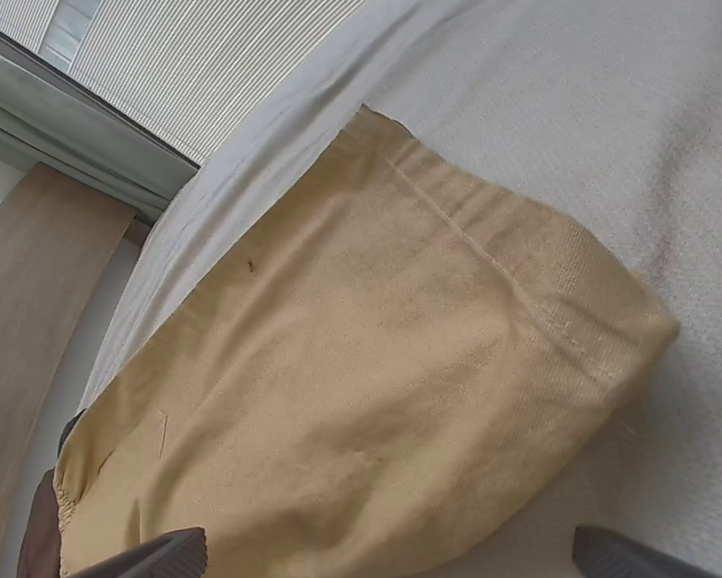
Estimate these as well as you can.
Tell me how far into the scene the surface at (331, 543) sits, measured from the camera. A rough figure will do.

0.10 metres

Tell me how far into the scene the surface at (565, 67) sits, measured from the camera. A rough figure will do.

0.17 metres

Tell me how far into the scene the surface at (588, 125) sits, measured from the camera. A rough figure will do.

0.14 metres

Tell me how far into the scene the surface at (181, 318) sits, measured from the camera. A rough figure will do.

0.30 metres

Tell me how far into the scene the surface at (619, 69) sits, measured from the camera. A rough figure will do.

0.14 metres

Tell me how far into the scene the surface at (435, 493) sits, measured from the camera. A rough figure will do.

0.08 metres

